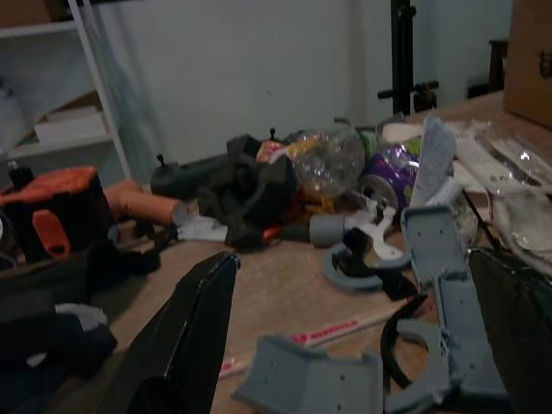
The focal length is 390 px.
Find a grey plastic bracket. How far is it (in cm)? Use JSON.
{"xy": [301, 387], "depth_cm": 22.0}
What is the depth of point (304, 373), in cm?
23.0
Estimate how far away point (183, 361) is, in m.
0.068
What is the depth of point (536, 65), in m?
0.556
